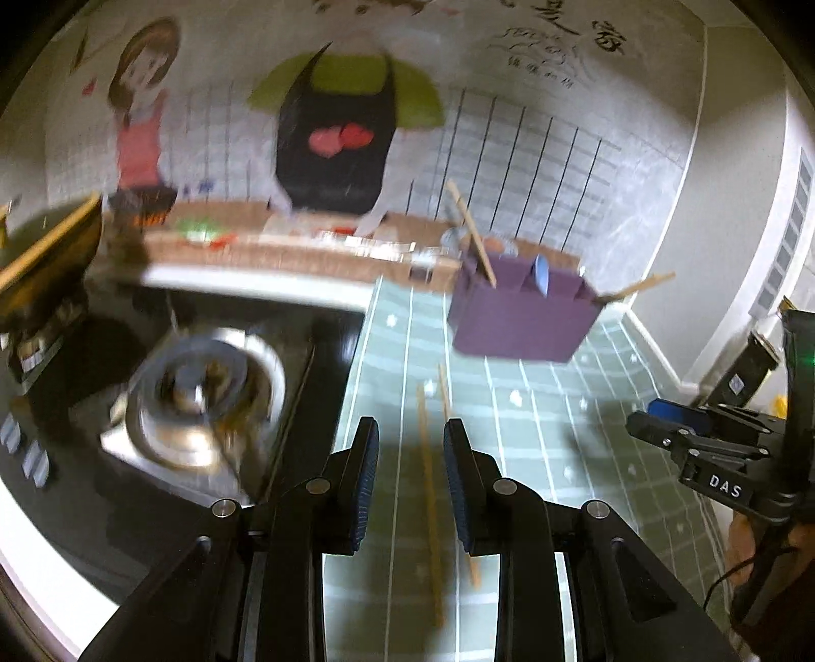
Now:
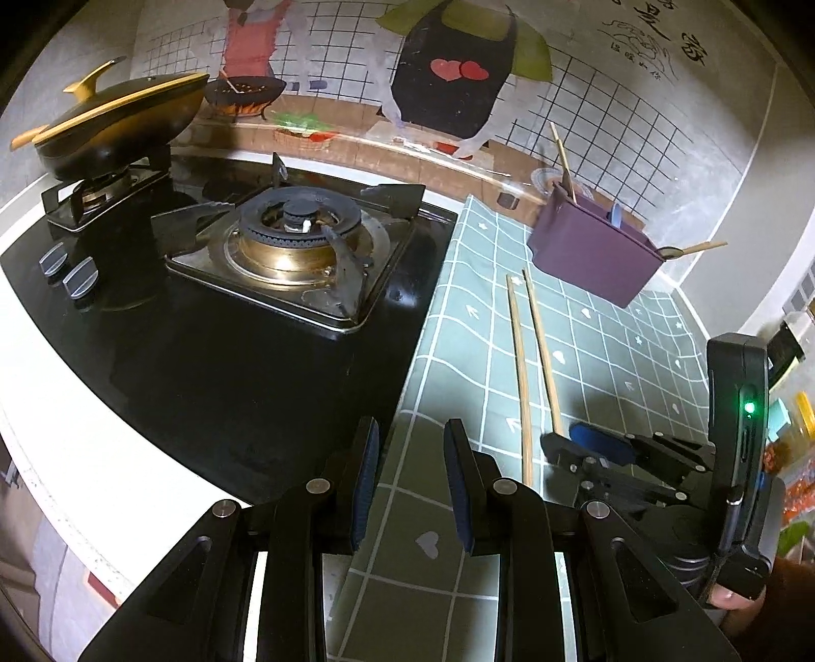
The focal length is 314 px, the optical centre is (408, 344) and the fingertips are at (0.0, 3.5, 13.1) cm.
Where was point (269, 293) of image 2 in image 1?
[183, 474]
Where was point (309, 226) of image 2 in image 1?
[202, 392]
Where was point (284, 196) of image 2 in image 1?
[178, 355]
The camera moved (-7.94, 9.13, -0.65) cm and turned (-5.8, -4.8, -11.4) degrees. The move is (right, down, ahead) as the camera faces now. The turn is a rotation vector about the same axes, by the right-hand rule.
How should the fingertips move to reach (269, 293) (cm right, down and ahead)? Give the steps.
Same point in image 1: (183, 474)
Lens distortion: too large to triangulate
Estimated depth ~ 22.3 cm
Right of the camera ~ -10.8 cm
Down from the camera ~ -4.0 cm
Offset = (right, down, depth) - fingertips = (-10.8, -4.0, 22.3) - (0.0, 3.5, 13.1) = (-10.8, -7.5, 9.2) cm
Between the fingers? no
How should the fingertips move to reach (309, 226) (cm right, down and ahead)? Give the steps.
Same point in image 1: (202, 392)
Lens distortion: too large to triangulate
Estimated depth ~ 25.5 cm
Right of the camera ~ -8.8 cm
Down from the camera ~ -10.5 cm
Offset = (right, down, depth) - fingertips = (-8.8, -10.5, 25.5) - (0.0, 3.5, 13.1) = (-8.8, -14.0, 12.4) cm
Between the fingers? no
